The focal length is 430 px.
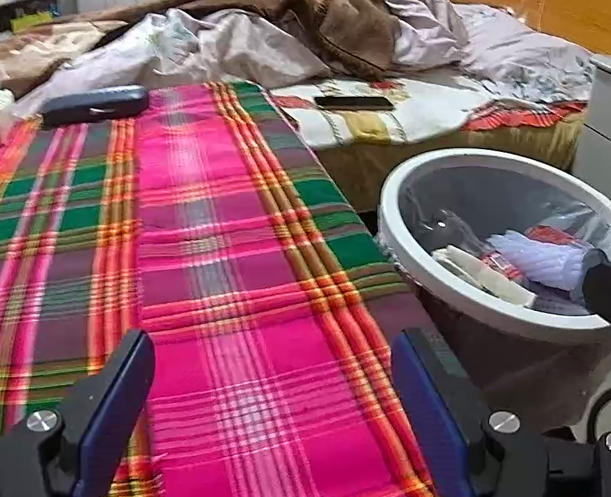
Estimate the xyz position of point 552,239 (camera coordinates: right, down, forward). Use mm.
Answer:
(220, -5, 336)

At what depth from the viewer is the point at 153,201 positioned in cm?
32.3

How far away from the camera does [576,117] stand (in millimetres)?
841

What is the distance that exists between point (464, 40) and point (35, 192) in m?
1.186

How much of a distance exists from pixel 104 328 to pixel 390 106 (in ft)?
2.411

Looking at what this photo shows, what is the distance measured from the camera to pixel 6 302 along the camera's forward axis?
0.227 metres

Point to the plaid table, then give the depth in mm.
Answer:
[138,246], 278 mm

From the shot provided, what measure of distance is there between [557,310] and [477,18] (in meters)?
1.277

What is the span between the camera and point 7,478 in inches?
2.08

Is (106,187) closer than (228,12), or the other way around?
(106,187)

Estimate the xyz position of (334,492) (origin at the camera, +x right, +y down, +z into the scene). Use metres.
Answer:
(0.014, 0.100, 0.156)

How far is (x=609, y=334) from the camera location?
218mm

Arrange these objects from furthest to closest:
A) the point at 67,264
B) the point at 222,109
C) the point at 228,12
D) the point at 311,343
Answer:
the point at 228,12 → the point at 222,109 → the point at 67,264 → the point at 311,343

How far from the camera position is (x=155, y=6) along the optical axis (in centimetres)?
135.8

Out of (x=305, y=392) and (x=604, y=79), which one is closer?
(x=305, y=392)

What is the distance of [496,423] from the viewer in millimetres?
77

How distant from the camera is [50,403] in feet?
0.583

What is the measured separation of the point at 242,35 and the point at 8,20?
6.740ft
